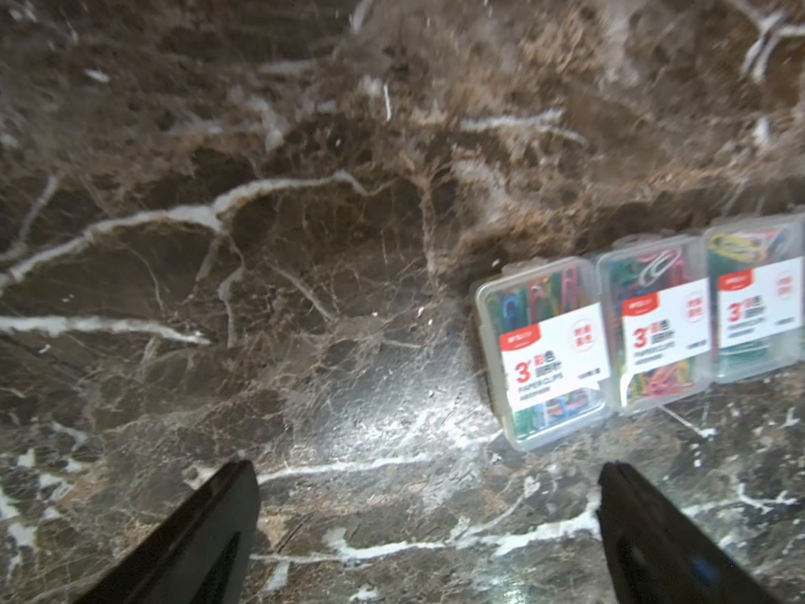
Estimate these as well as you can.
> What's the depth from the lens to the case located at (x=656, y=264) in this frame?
Its depth is about 6.9 inches.
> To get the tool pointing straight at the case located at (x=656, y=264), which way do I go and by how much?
Needs 4.0 inches to the right and 0.3 inches up to point at the case located at (x=656, y=264).
